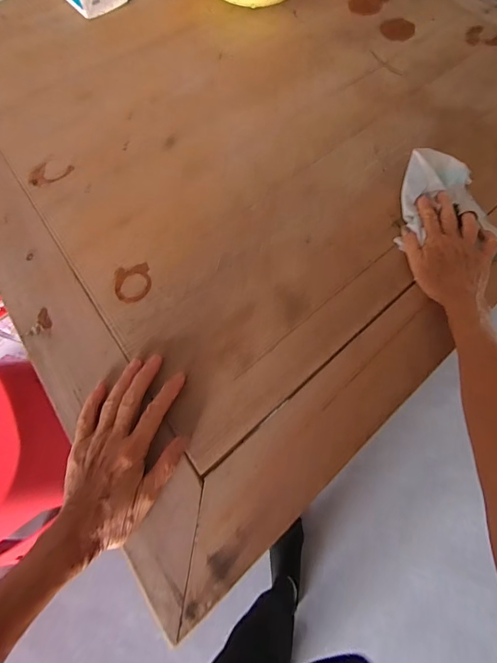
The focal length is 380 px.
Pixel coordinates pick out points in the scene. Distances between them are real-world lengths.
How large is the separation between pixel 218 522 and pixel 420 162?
46.5 centimetres

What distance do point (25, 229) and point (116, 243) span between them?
0.123m

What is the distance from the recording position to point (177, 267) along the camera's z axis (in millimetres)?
466

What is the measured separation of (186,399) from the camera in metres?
0.433

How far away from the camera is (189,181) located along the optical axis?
50.2cm

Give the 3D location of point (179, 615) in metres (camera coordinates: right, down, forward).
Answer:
(-0.052, 0.217, 0.399)

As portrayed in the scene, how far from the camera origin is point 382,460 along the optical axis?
117.4 centimetres

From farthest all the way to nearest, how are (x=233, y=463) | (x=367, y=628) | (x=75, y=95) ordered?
(x=367, y=628) > (x=75, y=95) > (x=233, y=463)

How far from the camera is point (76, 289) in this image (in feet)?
1.548

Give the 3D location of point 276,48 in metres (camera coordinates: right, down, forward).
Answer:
(0.046, -0.491, 0.543)

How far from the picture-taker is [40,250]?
0.490 m

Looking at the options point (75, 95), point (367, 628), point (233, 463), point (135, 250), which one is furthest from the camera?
point (367, 628)

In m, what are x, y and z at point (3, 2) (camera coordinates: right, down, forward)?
(-0.474, -0.634, 0.629)

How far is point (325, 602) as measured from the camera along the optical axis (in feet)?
3.808

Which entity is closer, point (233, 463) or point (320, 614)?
point (233, 463)

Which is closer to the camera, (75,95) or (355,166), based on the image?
(355,166)

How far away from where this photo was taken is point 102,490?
0.393m

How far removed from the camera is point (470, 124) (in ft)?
1.605

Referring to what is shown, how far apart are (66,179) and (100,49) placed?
27.4 centimetres

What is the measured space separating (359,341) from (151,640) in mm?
1096

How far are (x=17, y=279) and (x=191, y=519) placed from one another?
33.1 cm

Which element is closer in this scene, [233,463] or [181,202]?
[233,463]

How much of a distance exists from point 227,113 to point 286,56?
160 millimetres
